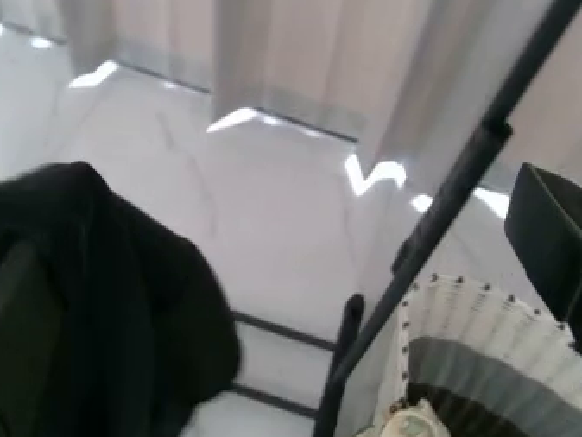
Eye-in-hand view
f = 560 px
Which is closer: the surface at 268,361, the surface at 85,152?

The surface at 268,361

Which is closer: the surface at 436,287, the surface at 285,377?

The surface at 436,287

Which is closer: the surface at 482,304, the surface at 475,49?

The surface at 482,304

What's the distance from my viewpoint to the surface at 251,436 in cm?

103.2cm

